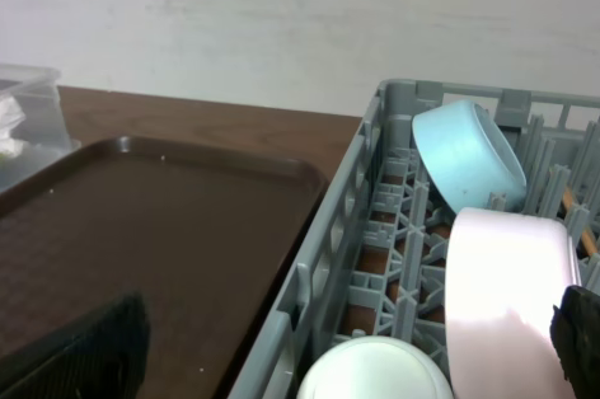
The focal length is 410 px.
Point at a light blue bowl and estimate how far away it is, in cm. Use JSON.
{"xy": [465, 150], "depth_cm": 31.6}
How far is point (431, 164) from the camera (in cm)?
32.0
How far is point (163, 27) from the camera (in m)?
0.62
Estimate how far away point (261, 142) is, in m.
0.55
